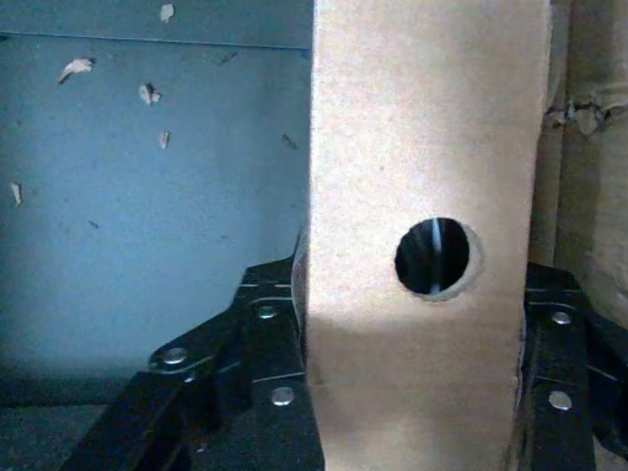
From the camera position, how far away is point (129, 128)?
0.25 meters

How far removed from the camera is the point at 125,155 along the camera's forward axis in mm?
257

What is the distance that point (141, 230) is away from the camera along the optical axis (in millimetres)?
264

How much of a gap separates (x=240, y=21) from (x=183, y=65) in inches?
1.34

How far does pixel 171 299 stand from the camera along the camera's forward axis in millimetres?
271

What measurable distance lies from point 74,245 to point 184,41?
109mm

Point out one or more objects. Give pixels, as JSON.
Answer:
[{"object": "box", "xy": [425, 117]}]

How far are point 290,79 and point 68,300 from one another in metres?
0.15

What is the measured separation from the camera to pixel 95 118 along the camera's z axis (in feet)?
0.83

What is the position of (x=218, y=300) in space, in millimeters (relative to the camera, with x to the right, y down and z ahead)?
(-46, 32, 272)

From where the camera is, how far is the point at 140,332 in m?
0.27

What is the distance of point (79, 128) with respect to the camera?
254mm

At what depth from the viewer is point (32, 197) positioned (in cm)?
26.1

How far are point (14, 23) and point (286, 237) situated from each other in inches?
5.67

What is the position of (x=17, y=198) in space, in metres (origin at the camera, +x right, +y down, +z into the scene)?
(-0.134, -0.017, 0.260)
